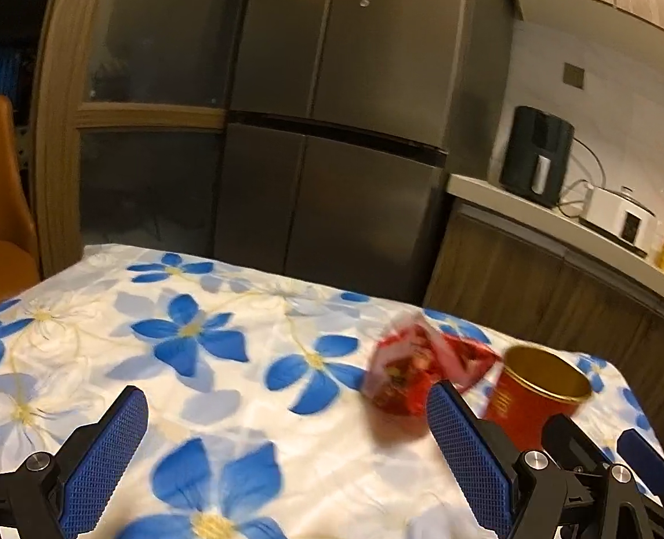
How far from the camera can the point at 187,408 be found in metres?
0.200

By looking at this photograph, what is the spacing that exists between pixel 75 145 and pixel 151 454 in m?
0.912

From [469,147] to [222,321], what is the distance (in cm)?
87.7

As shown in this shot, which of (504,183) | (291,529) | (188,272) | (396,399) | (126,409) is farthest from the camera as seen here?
(504,183)

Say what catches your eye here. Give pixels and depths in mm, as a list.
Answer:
- crumpled red wrapper (408, 372): 206 mm
- dark fridge (338, 115): 822 mm

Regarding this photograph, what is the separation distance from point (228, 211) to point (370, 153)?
1.804 feet

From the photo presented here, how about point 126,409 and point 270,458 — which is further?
point 270,458

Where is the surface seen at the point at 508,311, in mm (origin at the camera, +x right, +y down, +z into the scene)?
(455, 99, 819)

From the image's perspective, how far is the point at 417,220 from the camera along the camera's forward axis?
78.4 centimetres

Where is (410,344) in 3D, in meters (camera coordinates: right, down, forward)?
(0.049, 0.045, 0.212)

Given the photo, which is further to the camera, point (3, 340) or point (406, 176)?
point (406, 176)

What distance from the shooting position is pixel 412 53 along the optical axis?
0.682 metres

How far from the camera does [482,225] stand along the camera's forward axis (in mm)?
821

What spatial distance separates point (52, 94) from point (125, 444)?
954 mm

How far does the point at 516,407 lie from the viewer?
0.568 feet

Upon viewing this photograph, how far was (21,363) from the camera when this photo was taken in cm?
17.3

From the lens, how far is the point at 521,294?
0.794 m

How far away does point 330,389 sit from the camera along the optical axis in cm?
25.6
